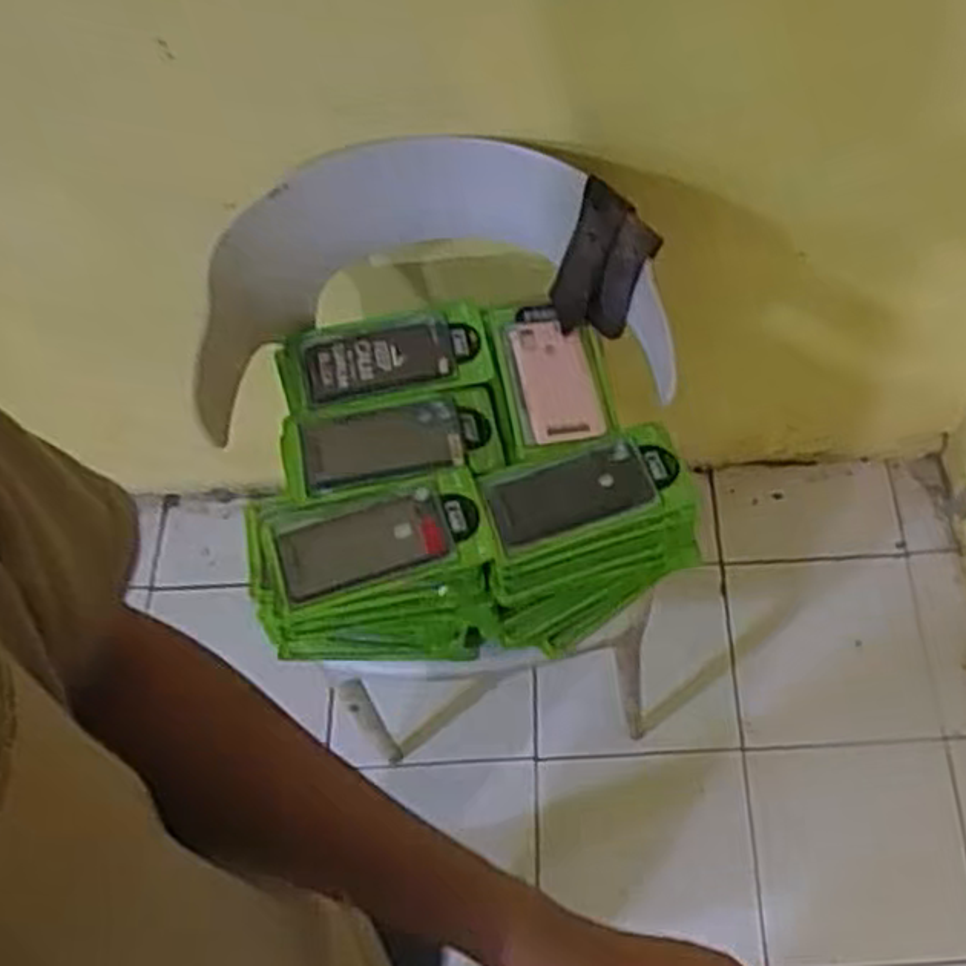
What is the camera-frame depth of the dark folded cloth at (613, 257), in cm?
110.6
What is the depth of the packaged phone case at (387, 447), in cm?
106.7
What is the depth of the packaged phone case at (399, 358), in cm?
112.0
